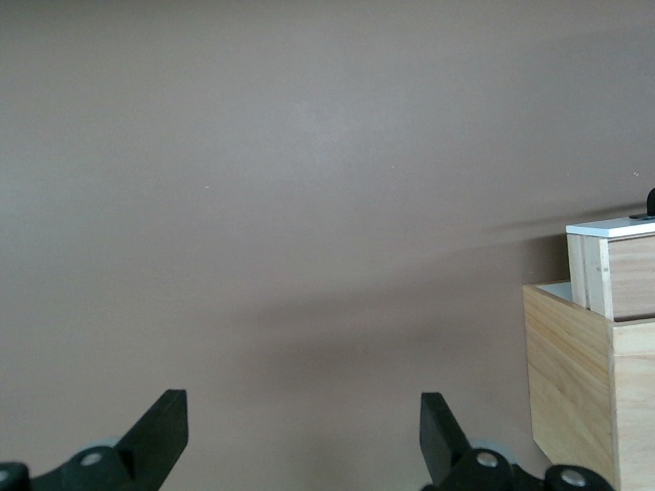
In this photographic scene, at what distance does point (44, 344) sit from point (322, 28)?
2.153ft

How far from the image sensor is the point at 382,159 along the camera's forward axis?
0.587 m

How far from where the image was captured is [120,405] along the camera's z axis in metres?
0.648

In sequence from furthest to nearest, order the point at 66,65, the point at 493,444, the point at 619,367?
the point at 493,444 → the point at 66,65 → the point at 619,367

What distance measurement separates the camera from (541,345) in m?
0.575

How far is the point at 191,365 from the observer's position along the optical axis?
2.085 feet

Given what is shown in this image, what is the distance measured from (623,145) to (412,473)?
60.6 cm

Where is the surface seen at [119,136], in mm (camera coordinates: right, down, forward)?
(-317, -170, 590)

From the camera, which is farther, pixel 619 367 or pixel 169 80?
pixel 169 80

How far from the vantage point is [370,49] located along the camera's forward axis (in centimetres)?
56.7

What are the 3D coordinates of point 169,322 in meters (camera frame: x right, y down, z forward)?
(-0.256, 0.116, 0.627)

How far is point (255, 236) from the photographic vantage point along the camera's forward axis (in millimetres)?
606

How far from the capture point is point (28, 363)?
64.1 centimetres

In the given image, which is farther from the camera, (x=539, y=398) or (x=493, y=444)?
(x=493, y=444)

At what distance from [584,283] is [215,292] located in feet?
1.665

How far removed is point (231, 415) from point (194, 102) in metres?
0.494

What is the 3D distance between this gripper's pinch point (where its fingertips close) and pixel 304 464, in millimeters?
573

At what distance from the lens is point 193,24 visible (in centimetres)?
56.7

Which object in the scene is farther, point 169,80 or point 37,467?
point 37,467

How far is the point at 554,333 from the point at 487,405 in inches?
6.95

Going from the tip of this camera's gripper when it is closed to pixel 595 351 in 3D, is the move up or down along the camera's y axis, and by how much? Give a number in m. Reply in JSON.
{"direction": "down", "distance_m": 0.054}

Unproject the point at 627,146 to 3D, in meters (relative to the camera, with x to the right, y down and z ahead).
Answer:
(0.438, -0.152, 0.579)

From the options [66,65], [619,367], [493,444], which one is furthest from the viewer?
[493,444]

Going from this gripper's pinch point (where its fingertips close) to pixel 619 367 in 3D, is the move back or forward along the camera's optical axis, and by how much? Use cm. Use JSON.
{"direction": "forward", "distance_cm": 25.3}

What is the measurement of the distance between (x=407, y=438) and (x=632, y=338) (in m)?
0.370

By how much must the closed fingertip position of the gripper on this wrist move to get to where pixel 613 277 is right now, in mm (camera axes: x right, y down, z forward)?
(320, -32, 266)

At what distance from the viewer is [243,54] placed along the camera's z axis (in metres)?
0.571
